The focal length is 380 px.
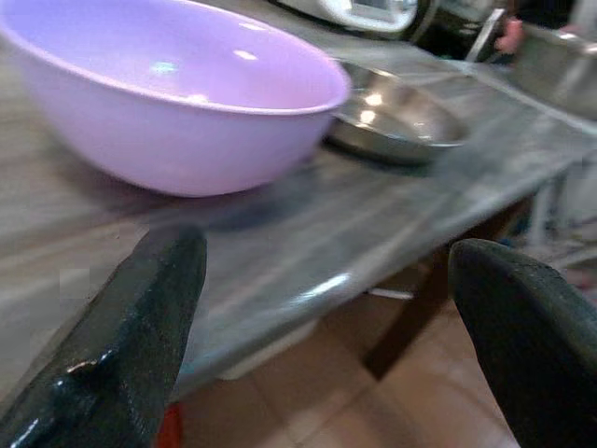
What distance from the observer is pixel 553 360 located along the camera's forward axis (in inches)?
2.46

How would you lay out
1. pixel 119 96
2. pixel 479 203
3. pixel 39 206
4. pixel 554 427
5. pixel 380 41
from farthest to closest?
pixel 380 41
pixel 479 203
pixel 39 206
pixel 119 96
pixel 554 427

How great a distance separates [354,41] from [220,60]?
17.55 inches

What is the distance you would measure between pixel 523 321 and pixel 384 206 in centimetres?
17.1

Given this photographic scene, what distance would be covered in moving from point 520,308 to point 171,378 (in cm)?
7.0

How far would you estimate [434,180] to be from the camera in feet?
0.948

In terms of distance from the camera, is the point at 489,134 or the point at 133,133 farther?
the point at 489,134

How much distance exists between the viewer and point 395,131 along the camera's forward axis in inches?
12.73

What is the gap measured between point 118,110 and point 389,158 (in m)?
0.190

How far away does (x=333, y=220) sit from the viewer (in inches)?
8.28

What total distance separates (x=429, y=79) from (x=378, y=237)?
435 mm

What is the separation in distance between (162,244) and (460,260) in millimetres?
72

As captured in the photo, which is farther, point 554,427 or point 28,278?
point 28,278

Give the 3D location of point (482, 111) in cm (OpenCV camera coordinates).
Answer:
(24.3, -15.2, 50.3)

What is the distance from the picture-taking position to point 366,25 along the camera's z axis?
629mm

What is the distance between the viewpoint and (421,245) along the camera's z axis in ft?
0.729

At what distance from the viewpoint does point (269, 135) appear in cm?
13.5

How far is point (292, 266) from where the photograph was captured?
174mm

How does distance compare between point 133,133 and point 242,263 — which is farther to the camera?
point 242,263

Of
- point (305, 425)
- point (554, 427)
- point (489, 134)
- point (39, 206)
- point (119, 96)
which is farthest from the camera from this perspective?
point (305, 425)

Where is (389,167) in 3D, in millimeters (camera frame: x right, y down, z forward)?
(66, -43, 281)

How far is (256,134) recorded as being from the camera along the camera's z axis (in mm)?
132

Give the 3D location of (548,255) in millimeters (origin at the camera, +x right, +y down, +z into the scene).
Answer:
(592, 73, 901)
